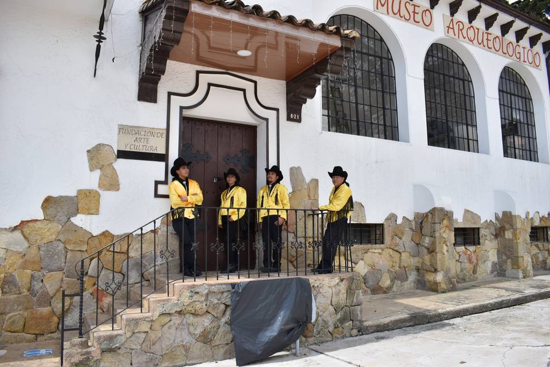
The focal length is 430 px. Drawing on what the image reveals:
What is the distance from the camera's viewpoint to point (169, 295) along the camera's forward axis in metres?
4.84

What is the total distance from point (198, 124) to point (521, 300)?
20.8 feet

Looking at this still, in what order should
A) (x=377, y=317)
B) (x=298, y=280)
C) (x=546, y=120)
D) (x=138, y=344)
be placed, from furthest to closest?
(x=546, y=120), (x=377, y=317), (x=298, y=280), (x=138, y=344)

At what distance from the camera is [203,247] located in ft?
21.6

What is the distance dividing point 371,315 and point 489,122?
660cm

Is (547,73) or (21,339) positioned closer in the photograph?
(21,339)

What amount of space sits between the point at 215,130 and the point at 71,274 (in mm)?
2946

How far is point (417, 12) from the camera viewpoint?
955 centimetres

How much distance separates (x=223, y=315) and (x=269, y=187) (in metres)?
2.14

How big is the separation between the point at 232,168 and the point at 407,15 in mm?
5779

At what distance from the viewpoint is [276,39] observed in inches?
231

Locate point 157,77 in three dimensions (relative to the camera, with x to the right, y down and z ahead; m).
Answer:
(-1.62, -1.46, 6.00)

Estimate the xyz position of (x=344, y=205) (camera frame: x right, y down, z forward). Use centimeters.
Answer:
(96, 31, 600)

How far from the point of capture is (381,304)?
7.20 metres

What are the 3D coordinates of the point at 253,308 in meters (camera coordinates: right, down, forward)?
(-0.25, 1.44, 5.02)

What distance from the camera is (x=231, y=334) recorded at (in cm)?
498

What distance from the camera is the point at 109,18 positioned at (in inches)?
237

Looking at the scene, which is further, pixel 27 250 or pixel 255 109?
pixel 255 109

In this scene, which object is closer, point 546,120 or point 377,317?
point 377,317

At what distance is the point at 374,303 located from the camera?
732 cm

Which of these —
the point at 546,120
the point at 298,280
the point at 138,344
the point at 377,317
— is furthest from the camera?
the point at 546,120

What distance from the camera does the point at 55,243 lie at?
17.7 feet

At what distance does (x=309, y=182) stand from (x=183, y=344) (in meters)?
3.59
